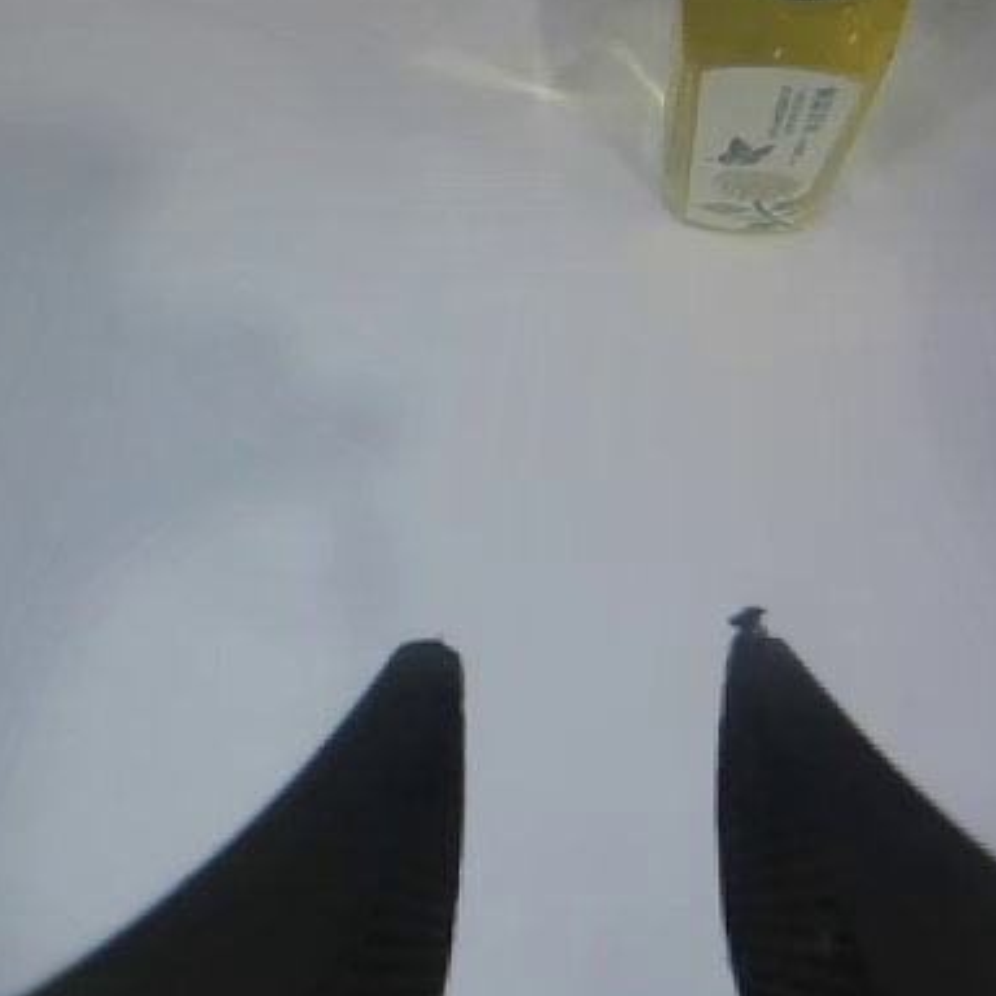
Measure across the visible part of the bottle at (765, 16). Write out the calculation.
Real span ≈ 5.8 cm
Endpoints: (680, 7), (900, 31)
Span in pixels = √((900 − 680)² + (31 − 7)²) = 221 px
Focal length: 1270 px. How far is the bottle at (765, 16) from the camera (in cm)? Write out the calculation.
Depth = focal length × real span ÷ span in pixels = 1270 × 5.8 ÷ 221 = 33.3 cm
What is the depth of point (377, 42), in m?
0.48
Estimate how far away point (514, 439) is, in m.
0.45
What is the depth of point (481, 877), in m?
0.41
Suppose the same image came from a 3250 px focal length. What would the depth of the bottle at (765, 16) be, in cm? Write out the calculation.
Depth = focal length × real span ÷ span in pixels = 3250 × 5.8 ÷ 221 = 85.3 cm
